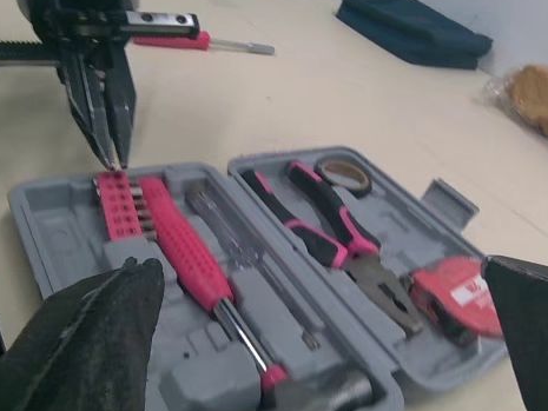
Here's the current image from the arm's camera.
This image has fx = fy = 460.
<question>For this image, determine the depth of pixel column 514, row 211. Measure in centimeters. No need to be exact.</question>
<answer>41 centimeters, roughly.</answer>
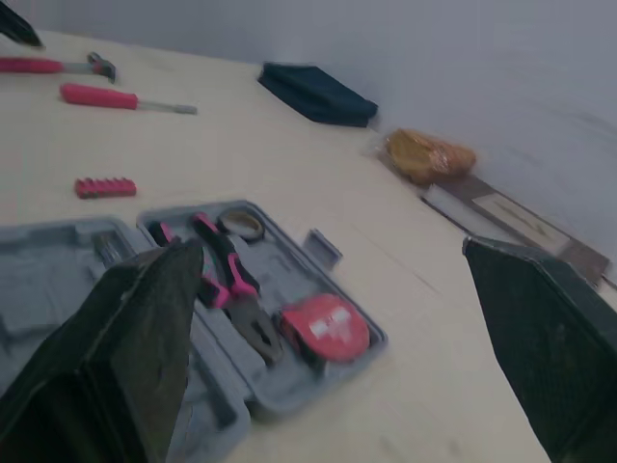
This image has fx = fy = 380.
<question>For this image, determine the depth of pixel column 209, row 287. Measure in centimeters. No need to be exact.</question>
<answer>27 centimeters, roughly.</answer>
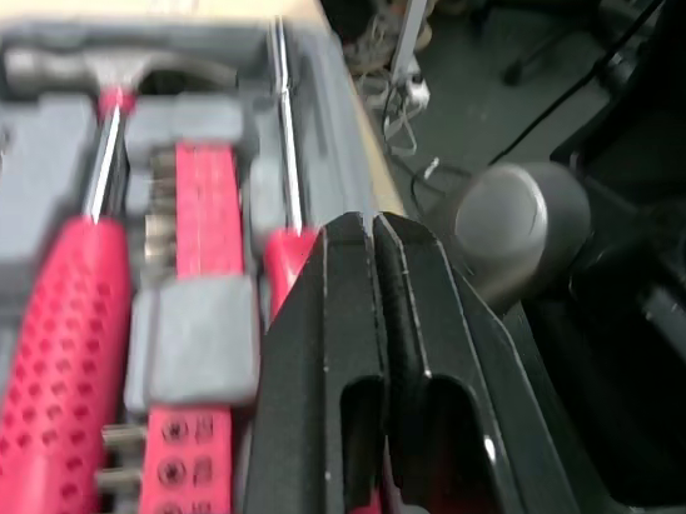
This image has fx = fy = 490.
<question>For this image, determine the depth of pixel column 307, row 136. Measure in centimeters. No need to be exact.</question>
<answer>16 centimeters, roughly.</answer>
